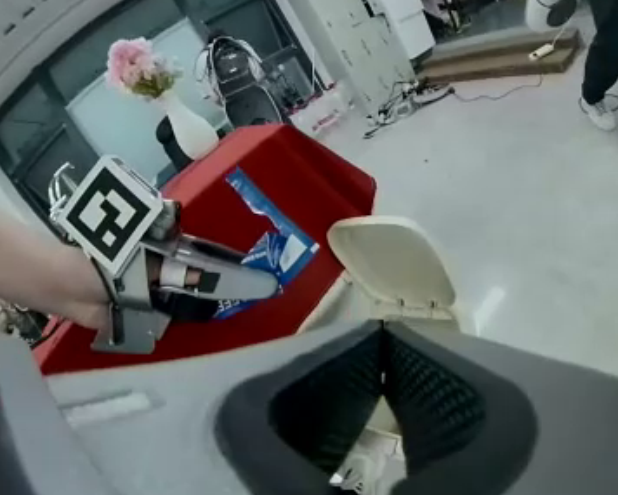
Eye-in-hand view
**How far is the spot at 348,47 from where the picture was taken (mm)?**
2200

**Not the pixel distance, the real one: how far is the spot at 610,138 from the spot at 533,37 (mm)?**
1559

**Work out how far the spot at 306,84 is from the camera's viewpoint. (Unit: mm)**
2957

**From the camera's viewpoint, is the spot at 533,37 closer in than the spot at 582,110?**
No.

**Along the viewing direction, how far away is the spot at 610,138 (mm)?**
629

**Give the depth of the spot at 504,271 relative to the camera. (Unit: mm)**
751

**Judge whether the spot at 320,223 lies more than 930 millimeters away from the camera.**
No.

